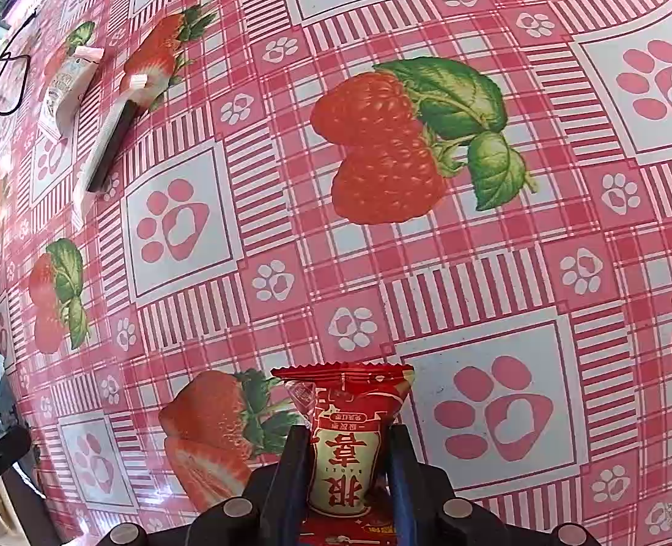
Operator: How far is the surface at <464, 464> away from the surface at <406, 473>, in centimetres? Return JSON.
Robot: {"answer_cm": 8.2}
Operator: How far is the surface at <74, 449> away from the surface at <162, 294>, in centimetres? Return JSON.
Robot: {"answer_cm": 16.8}
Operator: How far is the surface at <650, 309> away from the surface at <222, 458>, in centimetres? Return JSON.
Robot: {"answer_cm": 23.1}
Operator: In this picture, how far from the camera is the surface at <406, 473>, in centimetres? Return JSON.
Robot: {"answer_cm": 8.4}
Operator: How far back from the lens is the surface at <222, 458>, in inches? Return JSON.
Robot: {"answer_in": 7.2}
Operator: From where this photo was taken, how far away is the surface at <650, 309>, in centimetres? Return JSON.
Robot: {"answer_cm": 12.7}
